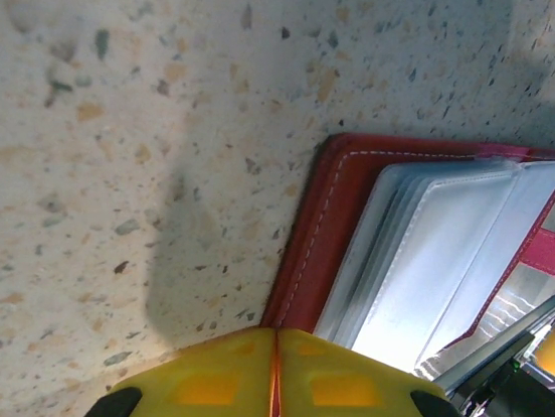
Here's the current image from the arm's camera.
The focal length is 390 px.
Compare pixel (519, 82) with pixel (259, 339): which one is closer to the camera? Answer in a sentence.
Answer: Pixel (259, 339) sits closer.
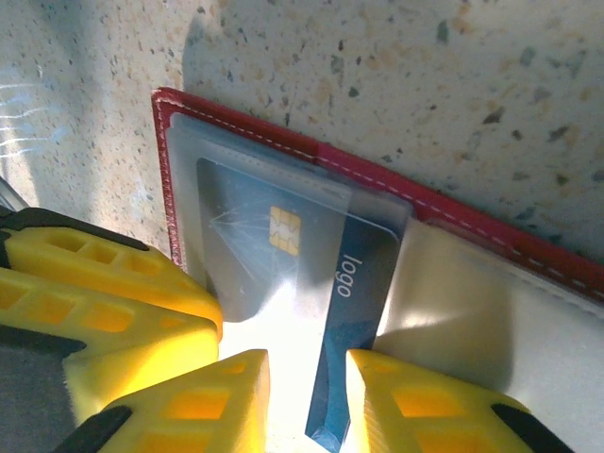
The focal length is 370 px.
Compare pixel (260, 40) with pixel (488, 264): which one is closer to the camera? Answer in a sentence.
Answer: Pixel (488, 264) sits closer.
